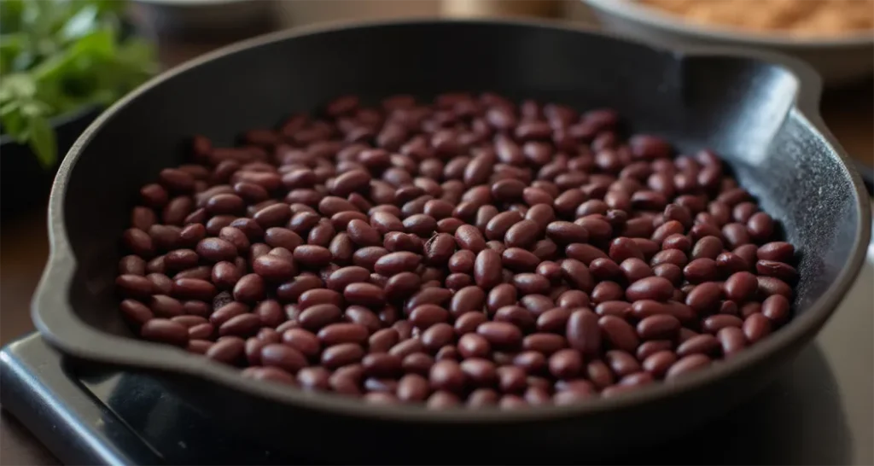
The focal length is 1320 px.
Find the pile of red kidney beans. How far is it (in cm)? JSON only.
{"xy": [451, 256], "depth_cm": 42.9}
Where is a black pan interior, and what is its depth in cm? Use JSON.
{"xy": [443, 66], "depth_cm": 53.6}
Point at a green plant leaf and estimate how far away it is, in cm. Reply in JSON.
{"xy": [42, 141], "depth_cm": 47.9}
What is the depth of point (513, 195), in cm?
46.4
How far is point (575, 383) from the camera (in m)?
0.382
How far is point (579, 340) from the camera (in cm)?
39.2
